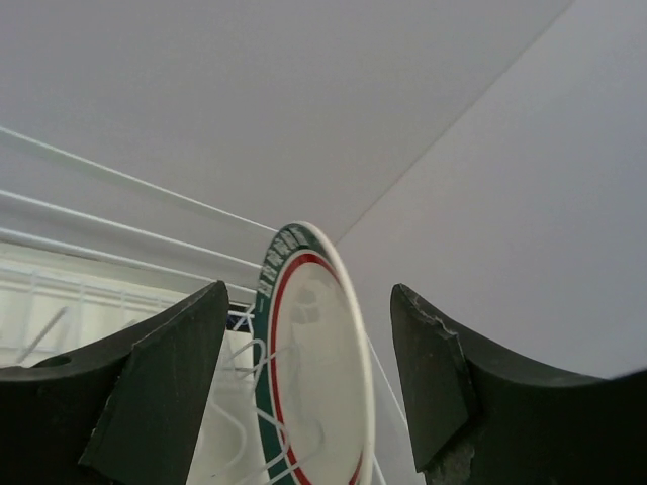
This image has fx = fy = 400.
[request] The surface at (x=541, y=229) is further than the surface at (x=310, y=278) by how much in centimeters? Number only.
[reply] 7.0
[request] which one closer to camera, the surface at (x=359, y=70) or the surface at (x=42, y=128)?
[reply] surface at (x=42, y=128)
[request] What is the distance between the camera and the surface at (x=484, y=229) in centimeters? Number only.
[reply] 35.3
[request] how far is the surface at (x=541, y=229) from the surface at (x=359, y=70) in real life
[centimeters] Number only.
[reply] 19.9
